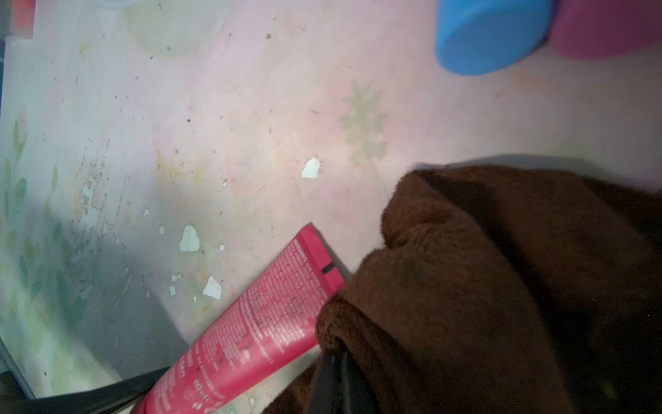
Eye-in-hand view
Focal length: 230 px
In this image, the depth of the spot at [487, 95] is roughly 8.3 cm.
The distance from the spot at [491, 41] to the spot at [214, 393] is 17.4 cm.
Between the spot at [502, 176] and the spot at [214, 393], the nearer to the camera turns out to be the spot at [502, 176].
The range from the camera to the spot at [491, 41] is 6.6 cm.
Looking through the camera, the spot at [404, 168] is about 9.5 cm away.
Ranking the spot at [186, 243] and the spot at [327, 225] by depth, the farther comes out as the spot at [186, 243].
